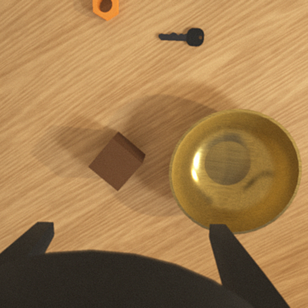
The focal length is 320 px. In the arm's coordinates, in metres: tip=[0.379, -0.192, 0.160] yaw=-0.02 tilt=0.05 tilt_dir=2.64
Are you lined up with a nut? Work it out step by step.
Nut: pixel (108, 14)
Where the gripper would land: (157, 132)
Offset right in the image: about -0.054 m
Offset up in the image: about 0.129 m
Image right, in the arm's axes = (cos(yaw), sin(yaw)) = (cos(-0.02), sin(-0.02)) = (1.000, -0.020)
Image up, in the arm's axes = (-sin(yaw), cos(yaw)) = (0.020, 1.000)
Move = offset right * image right + offset up * image up = -0.054 * (1.000, -0.020) + 0.129 * (0.020, 1.000) = (-0.051, 0.130) m
Target = tip + move = (0.379, -0.192) + (-0.051, 0.130) = (0.328, -0.062) m
Length of the move = sqrt((-0.051)^2 + 0.130^2) = 0.140 m
Lined up (within 0.02 m)? 0.140 >= 0.02, so no
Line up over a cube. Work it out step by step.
Cube: pixel (117, 161)
Where the gripper would land: (157, 132)
Offset right in the image: about -0.042 m
Offset up in the image: about -0.025 m
Image right, in the arm's axes = (cos(yaw), sin(yaw)) = (cos(-0.02), sin(-0.02)) = (1.000, -0.020)
Image up, in the arm's axes = (-sin(yaw), cos(yaw)) = (0.020, 1.000)
Move = offset right * image right + offset up * image up = -0.042 * (1.000, -0.020) + (-0.025) * (0.020, 1.000) = (-0.043, -0.024) m
Target = tip + move = (0.379, -0.192) + (-0.043, -0.024) = (0.336, -0.216) m
Length of the move = sqrt((-0.043)^2 + (-0.024)^2) = 0.049 m
Lined up already (within 0.02 m)? 0.049 >= 0.02, so no
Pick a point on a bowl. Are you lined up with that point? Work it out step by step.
Bowl: pixel (235, 171)
Where the gripper would land: (157, 132)
Offset right in the image: about 0.094 m
Offset up in the image: about -0.044 m
Image right, in the arm's axes = (cos(yaw), sin(yaw)) = (cos(-0.02), sin(-0.02)) = (1.000, -0.020)
Image up, in the arm's axes = (-sin(yaw), cos(yaw)) = (0.020, 1.000)
Move = offset right * image right + offset up * image up = 0.094 * (1.000, -0.020) + (-0.044) * (0.020, 1.000) = (0.093, -0.046) m
Target = tip + move = (0.379, -0.192) + (0.093, -0.046) = (0.472, -0.238) m
Length of the move = sqrt(0.093^2 + (-0.046)^2) = 0.104 m
Lined up (within 0.02 m)? 0.104 >= 0.02, so no
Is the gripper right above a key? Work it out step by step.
Key: pixel (187, 37)
Where the gripper would land: (157, 132)
Offset right in the image: about 0.032 m
Offset up in the image: about 0.107 m
Image right, in the arm's axes = (cos(yaw), sin(yaw)) = (cos(-0.02), sin(-0.02)) = (1.000, -0.020)
Image up, in the arm's axes = (-sin(yaw), cos(yaw)) = (0.020, 1.000)
Move = offset right * image right + offset up * image up = 0.032 * (1.000, -0.020) + 0.107 * (0.020, 1.000) = (0.034, 0.106) m
Target = tip + move = (0.379, -0.192) + (0.034, 0.106) = (0.413, -0.086) m
Length of the move = sqrt(0.034^2 + 0.106^2) = 0.111 m
Lined up (within 0.02 m)? 0.111 >= 0.02, so no
